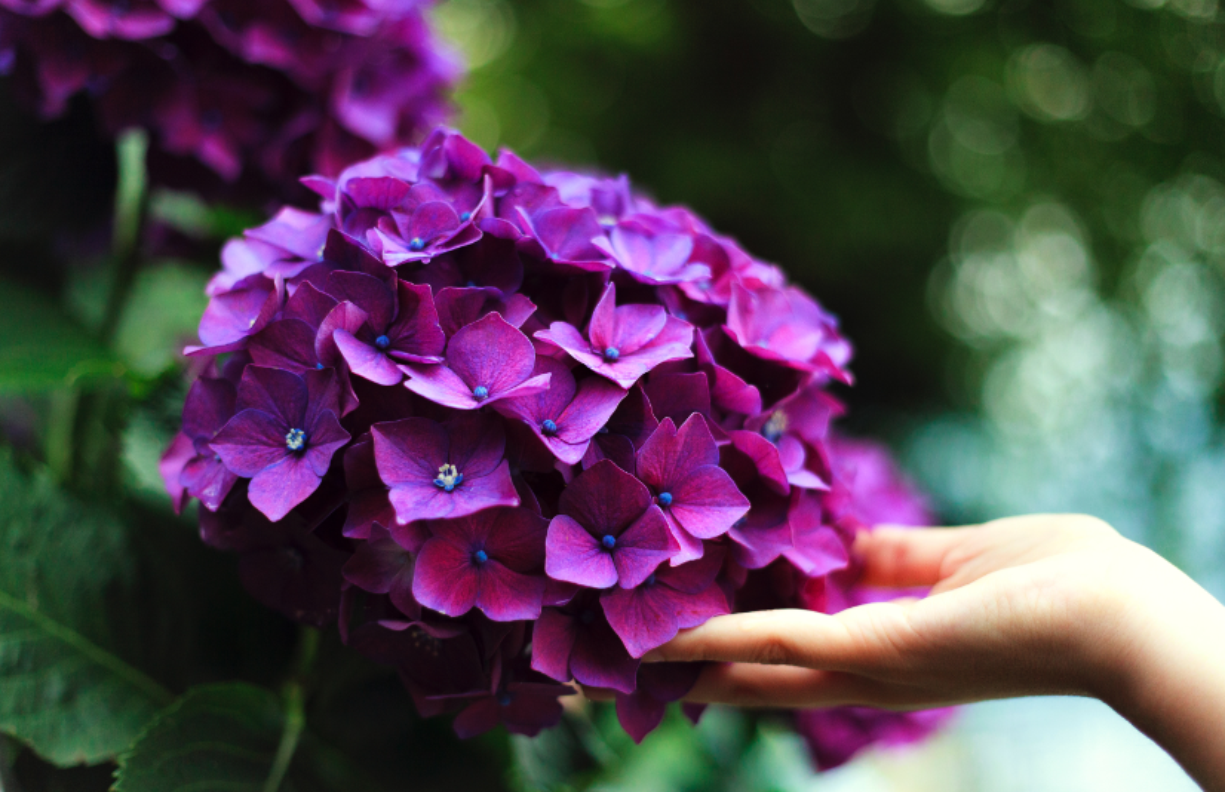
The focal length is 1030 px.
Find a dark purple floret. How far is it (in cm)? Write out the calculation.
Location: (282, 435)
Endpoints: (263, 512), (297, 375)
Size in the image = sqrt((297 - 263)**2 + (512 - 375)**2) = 141 px
Real size ~ 3.6 cm
Distance from the camera = focal length * real size / size in the image = 1030 * 3.6 / 141 = 26.3 cm
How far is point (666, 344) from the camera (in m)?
0.28
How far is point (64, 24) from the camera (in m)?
0.36
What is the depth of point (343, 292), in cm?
26.9
